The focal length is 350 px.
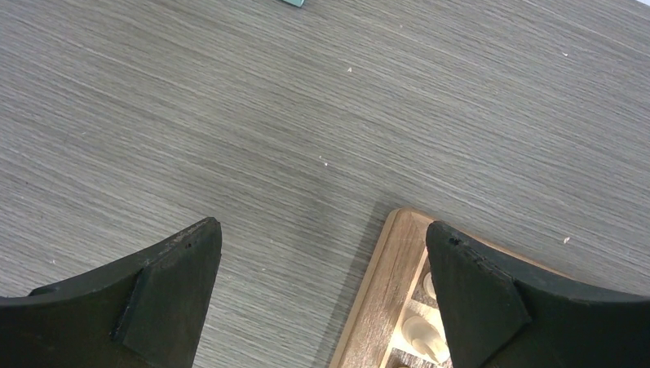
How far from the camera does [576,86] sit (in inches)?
10.56

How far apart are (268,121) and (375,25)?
0.108 metres

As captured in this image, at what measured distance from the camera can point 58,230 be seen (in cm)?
22.6

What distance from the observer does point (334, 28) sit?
0.848ft

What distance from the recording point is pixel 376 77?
0.257m

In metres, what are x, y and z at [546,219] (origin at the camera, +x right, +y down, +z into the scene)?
(0.163, 0.026, 0.254)

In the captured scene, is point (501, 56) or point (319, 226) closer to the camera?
point (319, 226)

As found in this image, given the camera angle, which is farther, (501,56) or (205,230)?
(501,56)

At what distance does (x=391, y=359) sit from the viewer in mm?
209

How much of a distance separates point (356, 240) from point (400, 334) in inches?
2.57

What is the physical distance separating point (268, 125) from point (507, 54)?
0.189m

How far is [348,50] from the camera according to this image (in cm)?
25.7

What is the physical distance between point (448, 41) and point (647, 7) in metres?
0.172

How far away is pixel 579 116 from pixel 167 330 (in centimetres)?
30.6

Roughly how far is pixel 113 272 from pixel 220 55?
0.198 meters

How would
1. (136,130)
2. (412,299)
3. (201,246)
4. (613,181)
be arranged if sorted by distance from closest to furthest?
(201,246), (412,299), (136,130), (613,181)

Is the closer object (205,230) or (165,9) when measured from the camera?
(205,230)

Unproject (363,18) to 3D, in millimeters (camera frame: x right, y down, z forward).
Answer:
(29, -123, 261)

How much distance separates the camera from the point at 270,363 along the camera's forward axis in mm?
227

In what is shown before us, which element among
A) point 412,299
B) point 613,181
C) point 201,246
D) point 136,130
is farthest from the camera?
point 613,181

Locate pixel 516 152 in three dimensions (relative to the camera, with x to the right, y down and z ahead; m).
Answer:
(0.142, -0.024, 0.258)

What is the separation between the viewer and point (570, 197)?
10.14 inches

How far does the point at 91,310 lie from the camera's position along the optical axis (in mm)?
68
